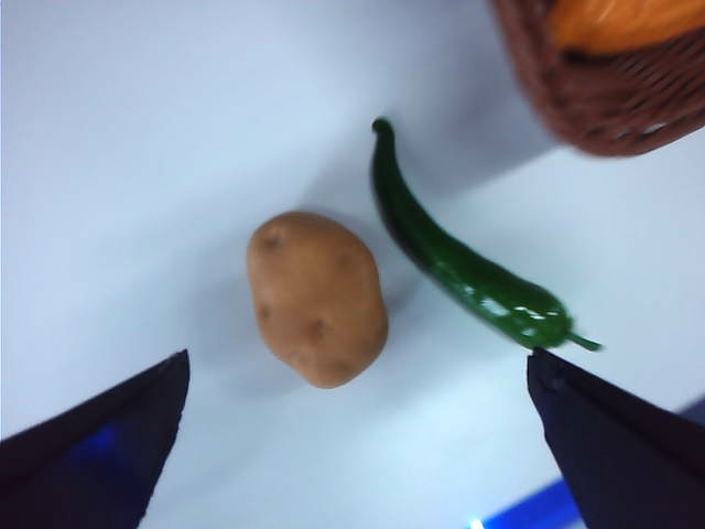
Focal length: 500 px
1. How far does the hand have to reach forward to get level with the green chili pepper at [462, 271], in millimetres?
122mm
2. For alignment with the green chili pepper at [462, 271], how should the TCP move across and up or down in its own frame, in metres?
right 0.051m / down 0.020m
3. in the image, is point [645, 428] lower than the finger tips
yes
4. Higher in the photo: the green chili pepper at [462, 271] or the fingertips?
the green chili pepper at [462, 271]
